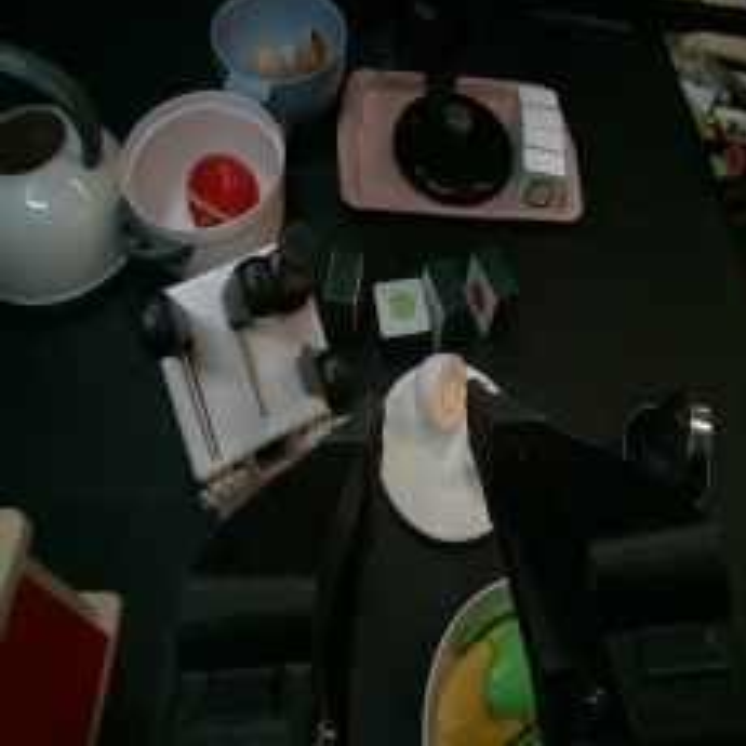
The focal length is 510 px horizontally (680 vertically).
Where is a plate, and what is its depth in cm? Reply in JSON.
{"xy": [439, 471], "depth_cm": 34.0}
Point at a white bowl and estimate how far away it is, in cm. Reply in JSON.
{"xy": [157, 160], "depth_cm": 40.9}
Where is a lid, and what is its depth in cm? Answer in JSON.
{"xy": [452, 147], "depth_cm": 47.7}
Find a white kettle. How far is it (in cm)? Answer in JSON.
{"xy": [40, 180], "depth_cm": 35.1}
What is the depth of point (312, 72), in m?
0.459
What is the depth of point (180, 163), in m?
0.426
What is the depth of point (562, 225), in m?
0.467
